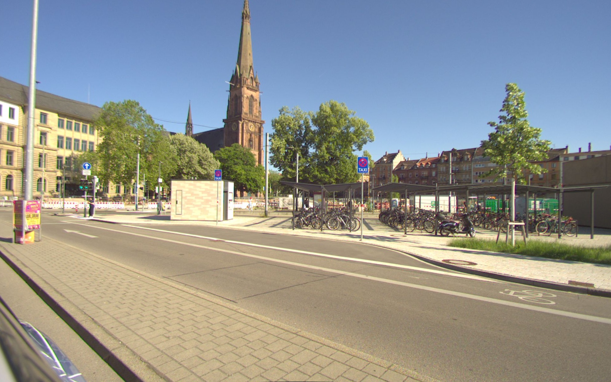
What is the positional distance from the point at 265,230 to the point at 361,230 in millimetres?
5496

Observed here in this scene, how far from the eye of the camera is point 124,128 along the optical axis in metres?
61.8

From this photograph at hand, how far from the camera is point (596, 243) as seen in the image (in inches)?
541

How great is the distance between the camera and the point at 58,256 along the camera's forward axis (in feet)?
24.3

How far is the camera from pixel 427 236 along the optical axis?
15534 millimetres

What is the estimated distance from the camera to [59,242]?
10788 millimetres

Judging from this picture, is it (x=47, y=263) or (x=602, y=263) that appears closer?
(x=47, y=263)

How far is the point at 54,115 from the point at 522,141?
8319 centimetres

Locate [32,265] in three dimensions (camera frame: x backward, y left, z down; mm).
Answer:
(-6372, 5390, 1483)

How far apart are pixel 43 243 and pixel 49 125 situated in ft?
242

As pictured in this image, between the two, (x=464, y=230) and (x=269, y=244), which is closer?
(x=269, y=244)

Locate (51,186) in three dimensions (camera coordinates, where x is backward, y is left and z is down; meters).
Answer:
(-66.63, 52.33, -0.77)

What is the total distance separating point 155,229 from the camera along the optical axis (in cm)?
1679

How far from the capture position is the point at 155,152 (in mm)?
63881

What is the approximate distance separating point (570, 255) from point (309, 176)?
166ft

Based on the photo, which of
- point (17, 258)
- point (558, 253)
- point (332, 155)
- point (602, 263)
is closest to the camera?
point (17, 258)

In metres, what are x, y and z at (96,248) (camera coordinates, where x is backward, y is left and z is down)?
(-9.42, 6.06, 1.70)

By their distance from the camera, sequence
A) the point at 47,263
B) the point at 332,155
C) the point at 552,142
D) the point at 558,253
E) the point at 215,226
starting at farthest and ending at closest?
1. the point at 332,155
2. the point at 215,226
3. the point at 552,142
4. the point at 558,253
5. the point at 47,263

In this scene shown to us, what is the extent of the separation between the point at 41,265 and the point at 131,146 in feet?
202

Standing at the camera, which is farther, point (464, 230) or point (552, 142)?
point (464, 230)

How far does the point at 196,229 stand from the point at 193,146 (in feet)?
195

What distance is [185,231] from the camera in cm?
1600

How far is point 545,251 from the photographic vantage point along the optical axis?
9885 mm
